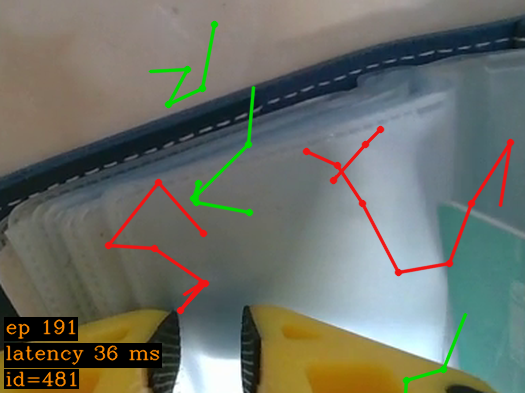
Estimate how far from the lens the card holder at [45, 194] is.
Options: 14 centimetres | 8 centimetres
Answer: 8 centimetres
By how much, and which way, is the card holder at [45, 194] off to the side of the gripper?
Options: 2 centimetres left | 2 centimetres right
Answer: 2 centimetres left
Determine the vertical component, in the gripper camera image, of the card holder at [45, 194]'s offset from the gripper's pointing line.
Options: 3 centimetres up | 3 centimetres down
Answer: 3 centimetres up
